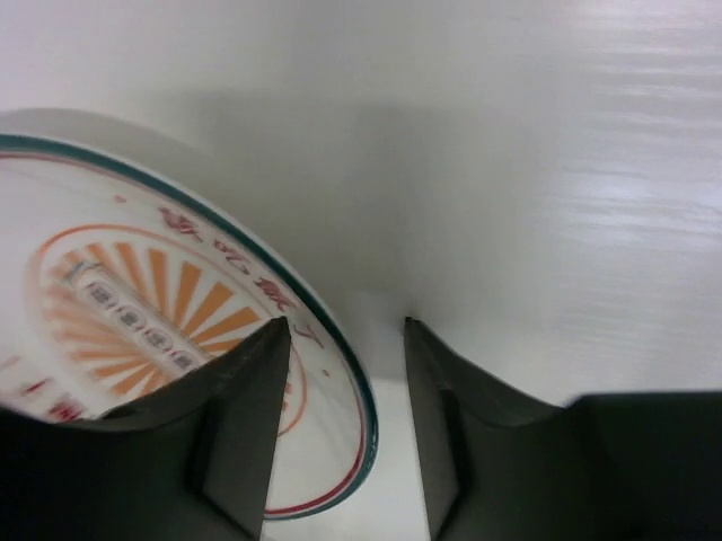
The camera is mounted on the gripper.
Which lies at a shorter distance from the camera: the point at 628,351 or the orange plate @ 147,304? The point at 628,351, it seems.
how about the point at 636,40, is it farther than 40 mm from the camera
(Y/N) Y
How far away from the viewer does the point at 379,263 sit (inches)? Depth: 5.2 in.
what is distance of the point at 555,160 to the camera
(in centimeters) Somewhere near 10.0 cm.
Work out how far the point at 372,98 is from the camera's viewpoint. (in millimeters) I'd estimate 105 mm.
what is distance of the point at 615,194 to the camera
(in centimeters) About 9.9 cm.
